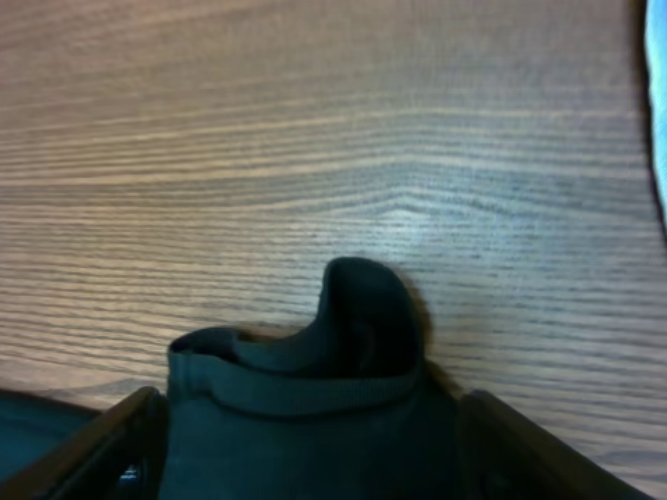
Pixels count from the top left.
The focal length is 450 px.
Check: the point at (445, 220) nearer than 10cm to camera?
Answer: No
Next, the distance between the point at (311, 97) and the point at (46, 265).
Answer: Around 16.1cm
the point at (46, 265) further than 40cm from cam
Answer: No
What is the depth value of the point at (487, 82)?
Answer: Around 18.3cm
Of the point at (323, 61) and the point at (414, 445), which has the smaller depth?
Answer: The point at (414, 445)
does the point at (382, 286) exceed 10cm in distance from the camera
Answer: Yes
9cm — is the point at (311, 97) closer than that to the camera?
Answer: No
